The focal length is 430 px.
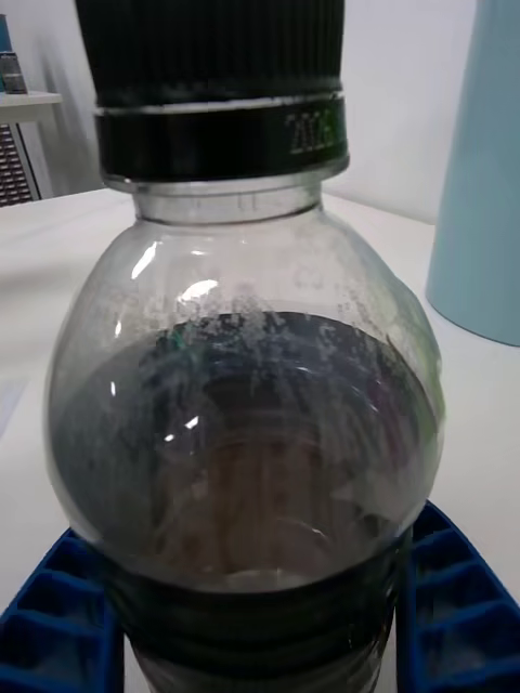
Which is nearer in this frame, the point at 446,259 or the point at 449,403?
the point at 449,403

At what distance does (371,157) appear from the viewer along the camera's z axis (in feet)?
1.844

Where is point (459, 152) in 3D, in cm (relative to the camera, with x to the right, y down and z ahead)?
(13.8, -13.4, 28.6)

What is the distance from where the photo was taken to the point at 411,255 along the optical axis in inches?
17.37

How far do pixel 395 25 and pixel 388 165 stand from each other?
146 millimetres

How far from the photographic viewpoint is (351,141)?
22.76 inches

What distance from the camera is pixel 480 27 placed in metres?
0.252

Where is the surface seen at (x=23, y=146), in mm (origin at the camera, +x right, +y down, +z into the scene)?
(-1389, -1216, 2518)

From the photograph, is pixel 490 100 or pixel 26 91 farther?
pixel 26 91

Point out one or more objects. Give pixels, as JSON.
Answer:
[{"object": "bottle", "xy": [244, 433]}]

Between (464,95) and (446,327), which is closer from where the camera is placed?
(464,95)

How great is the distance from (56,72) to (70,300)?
161.3 cm

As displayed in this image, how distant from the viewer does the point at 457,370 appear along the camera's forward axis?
10.93 inches

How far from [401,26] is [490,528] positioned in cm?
52.0

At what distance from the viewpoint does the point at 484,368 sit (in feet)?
0.912

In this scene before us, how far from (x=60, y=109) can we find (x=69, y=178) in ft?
1.039

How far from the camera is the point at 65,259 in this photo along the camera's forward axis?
0.465 meters

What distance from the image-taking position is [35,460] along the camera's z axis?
227 millimetres
